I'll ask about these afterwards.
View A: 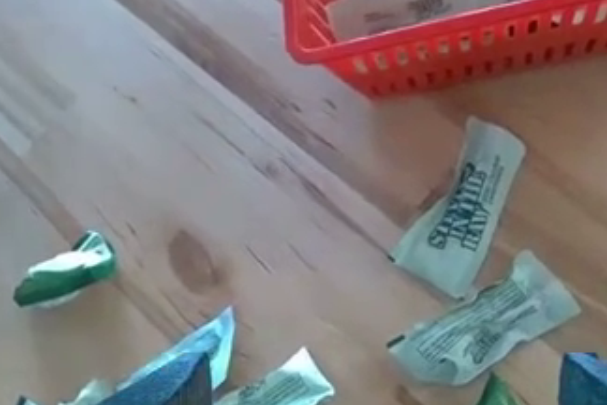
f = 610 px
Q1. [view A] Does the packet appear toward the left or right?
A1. right

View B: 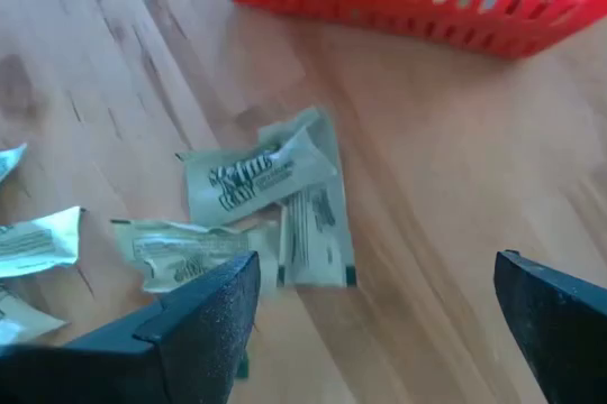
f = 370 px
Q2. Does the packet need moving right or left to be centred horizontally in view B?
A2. right

